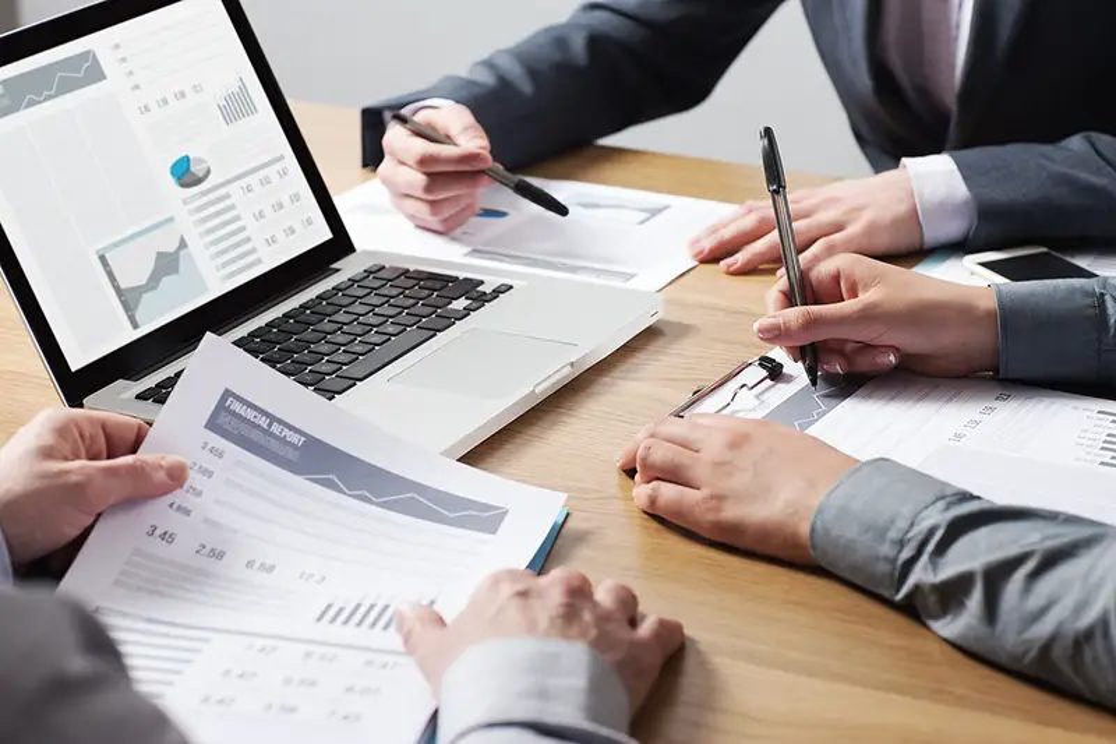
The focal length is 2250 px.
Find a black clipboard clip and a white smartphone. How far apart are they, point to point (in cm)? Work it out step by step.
Black clipboard clip: at (747, 383), depth ≈ 129.4 cm
White smartphone: at (1024, 265), depth ≈ 144.2 cm
Difference in the image plane ≈ 20.5 cm
Depth difference = 144.2 - 129.4 = 14.8 cm
Total distance = √(difference in the image plane² + depth difference²) = √(20.5² + 14.8²) = 25.3 cm
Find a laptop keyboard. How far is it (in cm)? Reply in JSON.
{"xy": [359, 328], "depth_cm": 133.4}
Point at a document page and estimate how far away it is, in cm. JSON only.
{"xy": [550, 237], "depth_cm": 152.5}
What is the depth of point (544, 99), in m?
1.684
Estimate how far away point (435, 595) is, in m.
1.087
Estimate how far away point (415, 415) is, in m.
1.238
